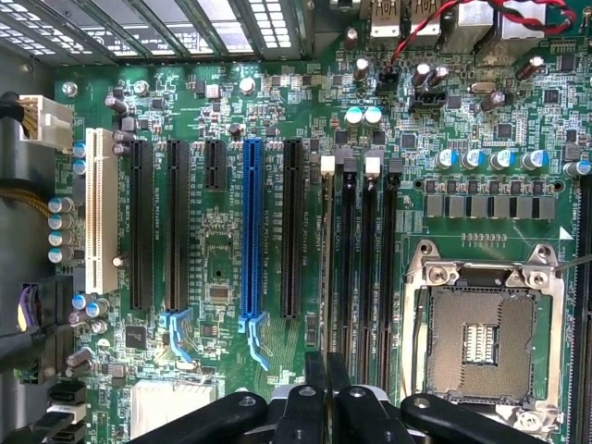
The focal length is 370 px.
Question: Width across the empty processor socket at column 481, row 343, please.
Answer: ~49 mm

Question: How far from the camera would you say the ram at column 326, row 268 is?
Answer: ~186 mm

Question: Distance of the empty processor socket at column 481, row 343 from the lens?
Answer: ~182 mm

